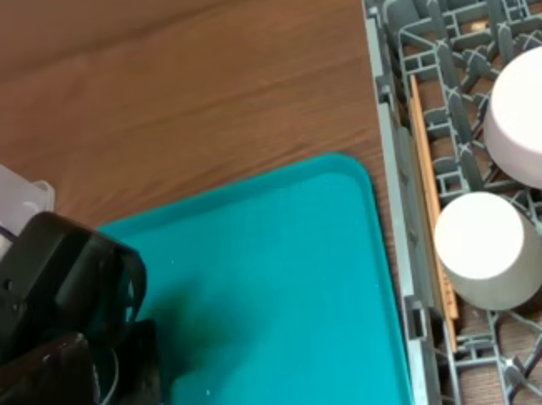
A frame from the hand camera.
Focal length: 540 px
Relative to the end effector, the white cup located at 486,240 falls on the right.
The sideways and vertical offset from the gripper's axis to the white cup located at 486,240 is 3.3 inches to the right and 4.4 inches down.
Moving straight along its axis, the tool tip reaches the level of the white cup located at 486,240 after 8.6 inches.
